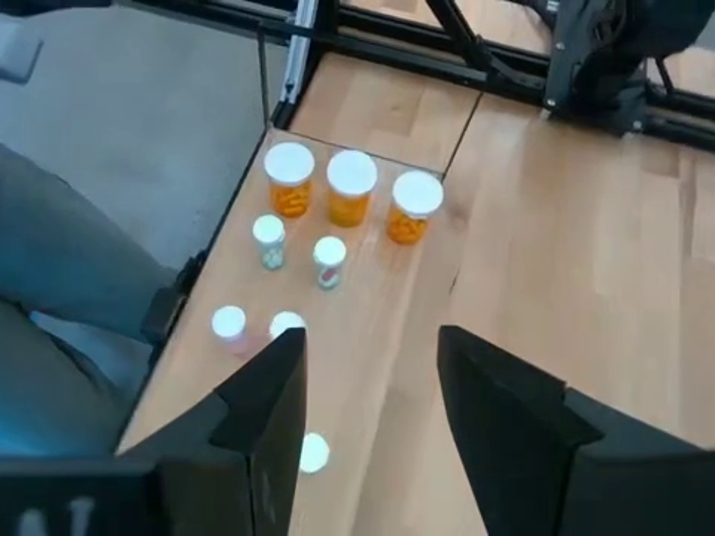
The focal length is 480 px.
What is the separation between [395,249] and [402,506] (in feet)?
0.773

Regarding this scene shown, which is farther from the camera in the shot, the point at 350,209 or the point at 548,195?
the point at 548,195

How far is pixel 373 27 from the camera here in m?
0.657

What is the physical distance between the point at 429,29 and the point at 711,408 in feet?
1.808

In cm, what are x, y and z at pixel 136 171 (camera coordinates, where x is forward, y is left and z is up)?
(151.6, 71.4, 31.0)

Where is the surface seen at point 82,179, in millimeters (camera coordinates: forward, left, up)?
(1490, 879, 284)

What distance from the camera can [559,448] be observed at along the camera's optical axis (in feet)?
0.206

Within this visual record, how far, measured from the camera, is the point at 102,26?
1.796 meters

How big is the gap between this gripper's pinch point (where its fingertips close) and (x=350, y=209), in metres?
0.355

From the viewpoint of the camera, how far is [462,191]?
0.573 meters

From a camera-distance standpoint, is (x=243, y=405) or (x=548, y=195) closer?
(x=243, y=405)

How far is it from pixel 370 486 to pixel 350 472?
0.051m

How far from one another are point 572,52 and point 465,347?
68.2 cm

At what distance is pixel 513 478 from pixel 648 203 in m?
0.614

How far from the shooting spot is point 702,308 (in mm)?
530

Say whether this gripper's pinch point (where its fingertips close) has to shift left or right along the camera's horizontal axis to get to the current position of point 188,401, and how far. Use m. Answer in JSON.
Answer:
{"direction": "left", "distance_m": 0.149}

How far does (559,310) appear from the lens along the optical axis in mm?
516

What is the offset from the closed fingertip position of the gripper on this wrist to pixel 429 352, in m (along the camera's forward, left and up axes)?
(0.376, -0.066, -0.066)

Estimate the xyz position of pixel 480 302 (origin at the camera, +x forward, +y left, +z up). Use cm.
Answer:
(51.3, -12.9, -3.7)

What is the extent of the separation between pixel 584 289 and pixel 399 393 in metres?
0.235

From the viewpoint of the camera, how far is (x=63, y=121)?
1584 mm

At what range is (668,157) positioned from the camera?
24.32 inches

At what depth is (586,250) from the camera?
1.805 ft

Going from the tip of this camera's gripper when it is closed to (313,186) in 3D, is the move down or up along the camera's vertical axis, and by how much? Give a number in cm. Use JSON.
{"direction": "up", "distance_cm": 10.4}

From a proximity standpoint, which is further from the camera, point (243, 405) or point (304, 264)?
point (304, 264)

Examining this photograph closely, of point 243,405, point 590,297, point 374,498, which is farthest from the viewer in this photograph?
point 590,297

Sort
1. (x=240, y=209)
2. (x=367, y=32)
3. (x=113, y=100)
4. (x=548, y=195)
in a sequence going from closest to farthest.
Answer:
1. (x=240, y=209)
2. (x=548, y=195)
3. (x=367, y=32)
4. (x=113, y=100)
